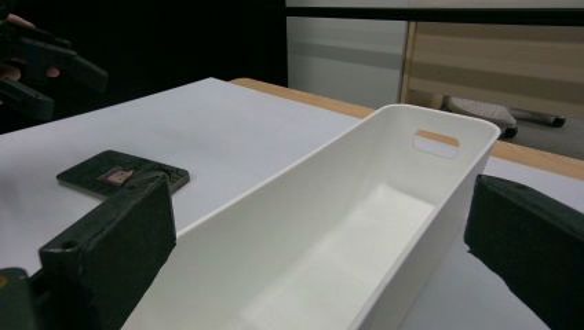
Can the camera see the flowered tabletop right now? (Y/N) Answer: N
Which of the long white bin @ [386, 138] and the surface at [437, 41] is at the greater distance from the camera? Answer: surface at [437, 41]
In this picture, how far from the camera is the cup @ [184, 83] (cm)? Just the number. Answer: no cup in this image
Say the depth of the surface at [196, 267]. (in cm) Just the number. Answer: 16.5
